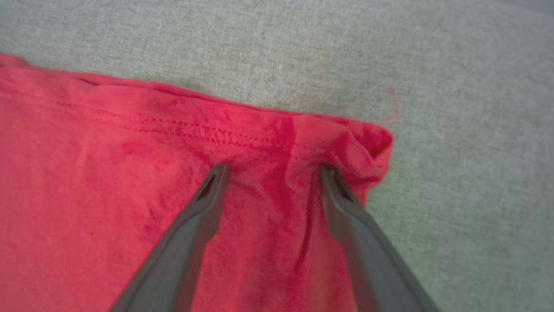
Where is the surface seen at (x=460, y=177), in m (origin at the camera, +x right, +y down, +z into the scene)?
(0.091, 0.011, 0.113)

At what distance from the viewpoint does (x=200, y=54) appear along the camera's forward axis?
0.124m

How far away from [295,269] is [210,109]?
0.300ft

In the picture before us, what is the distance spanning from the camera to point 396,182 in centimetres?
11.4

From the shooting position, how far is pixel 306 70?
0.121 meters

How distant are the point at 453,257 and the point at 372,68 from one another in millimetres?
102

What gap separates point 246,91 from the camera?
0.121 meters

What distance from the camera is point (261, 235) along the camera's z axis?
11.5 centimetres

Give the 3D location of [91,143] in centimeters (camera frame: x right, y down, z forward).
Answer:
(-10.4, -0.7, 12.3)

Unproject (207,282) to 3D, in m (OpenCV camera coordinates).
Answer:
(-0.034, 0.063, 0.112)

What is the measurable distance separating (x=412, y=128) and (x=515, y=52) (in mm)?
70

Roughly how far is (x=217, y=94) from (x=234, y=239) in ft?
0.249

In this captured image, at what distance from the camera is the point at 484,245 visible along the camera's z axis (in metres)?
0.111

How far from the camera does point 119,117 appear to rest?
12.1cm

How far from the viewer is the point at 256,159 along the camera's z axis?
0.382 feet

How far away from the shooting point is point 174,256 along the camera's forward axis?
0.212 ft

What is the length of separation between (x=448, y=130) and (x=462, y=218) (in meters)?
0.044

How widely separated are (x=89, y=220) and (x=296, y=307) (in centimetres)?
11.8
